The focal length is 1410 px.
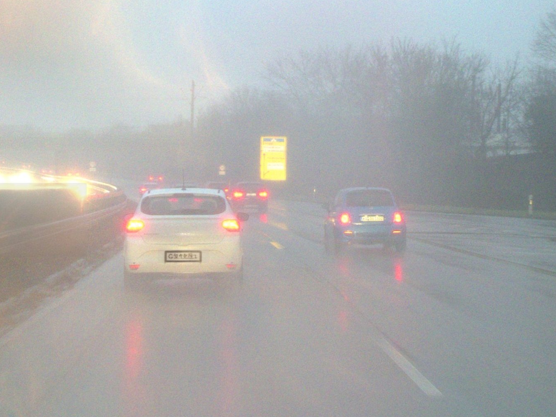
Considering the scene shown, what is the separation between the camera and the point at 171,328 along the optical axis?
1898cm

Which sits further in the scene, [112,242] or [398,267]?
[398,267]

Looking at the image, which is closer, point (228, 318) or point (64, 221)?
point (228, 318)

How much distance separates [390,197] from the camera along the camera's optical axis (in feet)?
101

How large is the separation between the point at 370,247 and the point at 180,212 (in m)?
12.3

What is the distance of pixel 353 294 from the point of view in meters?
30.9

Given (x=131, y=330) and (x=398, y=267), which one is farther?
(x=398, y=267)

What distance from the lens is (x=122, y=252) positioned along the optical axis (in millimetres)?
18900

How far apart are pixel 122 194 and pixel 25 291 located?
182cm

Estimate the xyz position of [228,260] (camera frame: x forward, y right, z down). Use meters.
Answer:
(19.10, -0.67, 0.70)

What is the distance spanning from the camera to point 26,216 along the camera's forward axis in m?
25.9

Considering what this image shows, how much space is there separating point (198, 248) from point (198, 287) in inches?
20.4

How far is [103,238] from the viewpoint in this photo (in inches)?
750

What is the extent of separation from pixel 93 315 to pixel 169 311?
40.5 inches

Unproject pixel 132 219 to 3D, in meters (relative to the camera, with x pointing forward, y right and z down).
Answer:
(19.00, -1.96, 0.15)

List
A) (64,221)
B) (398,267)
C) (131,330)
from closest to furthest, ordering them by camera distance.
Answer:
(131,330) → (398,267) → (64,221)

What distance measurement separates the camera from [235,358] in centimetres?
1909

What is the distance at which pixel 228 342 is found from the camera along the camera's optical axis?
19067mm

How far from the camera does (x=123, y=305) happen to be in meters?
19.0

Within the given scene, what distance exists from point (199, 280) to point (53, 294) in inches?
77.9

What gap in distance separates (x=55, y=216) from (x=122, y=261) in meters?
12.5

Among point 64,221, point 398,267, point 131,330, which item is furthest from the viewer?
point 64,221

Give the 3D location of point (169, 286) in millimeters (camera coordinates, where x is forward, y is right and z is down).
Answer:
(19083, -1465, 1051)
